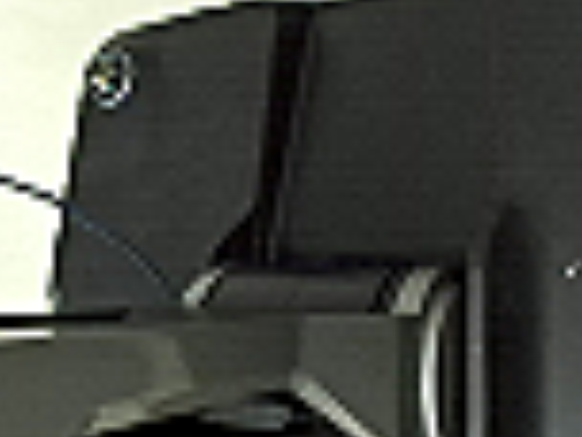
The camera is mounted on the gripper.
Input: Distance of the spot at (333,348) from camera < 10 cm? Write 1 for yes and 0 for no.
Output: 0
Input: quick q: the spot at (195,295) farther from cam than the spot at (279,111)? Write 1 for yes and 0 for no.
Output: 0
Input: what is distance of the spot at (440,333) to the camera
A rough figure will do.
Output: Around 36 cm.
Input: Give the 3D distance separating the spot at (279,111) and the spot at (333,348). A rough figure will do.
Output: Around 30 cm.
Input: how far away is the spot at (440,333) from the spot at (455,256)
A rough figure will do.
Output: Around 11 cm.
